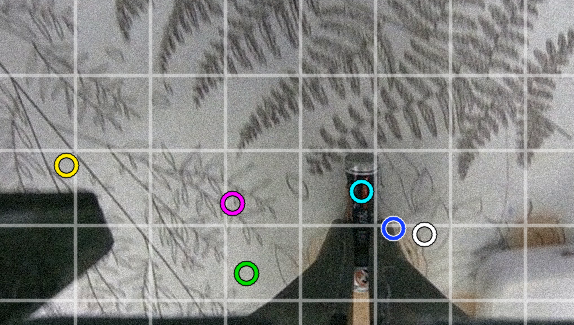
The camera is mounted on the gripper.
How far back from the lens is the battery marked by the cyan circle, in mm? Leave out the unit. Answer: 136
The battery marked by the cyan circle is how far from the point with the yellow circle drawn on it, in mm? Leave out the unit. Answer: 87
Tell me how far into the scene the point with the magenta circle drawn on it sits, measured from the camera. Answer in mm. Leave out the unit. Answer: 153
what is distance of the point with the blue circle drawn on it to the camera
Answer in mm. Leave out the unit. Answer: 138
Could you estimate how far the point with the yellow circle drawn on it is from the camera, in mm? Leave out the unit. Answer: 155
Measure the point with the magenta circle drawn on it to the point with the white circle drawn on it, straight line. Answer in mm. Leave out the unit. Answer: 60
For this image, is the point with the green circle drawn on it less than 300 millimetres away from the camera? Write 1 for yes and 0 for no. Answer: 1
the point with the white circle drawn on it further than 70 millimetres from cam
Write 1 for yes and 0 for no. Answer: 1
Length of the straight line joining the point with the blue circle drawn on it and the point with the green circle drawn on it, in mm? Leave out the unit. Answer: 51
